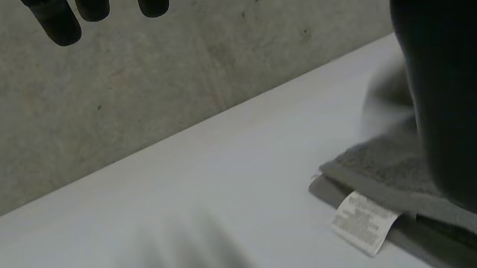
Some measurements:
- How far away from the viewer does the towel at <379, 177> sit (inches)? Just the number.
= 11.5
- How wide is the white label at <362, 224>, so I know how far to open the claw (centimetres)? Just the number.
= 4.1
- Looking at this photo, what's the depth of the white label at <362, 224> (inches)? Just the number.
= 10.8
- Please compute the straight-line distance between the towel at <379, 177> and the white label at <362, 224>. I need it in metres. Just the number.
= 0.044
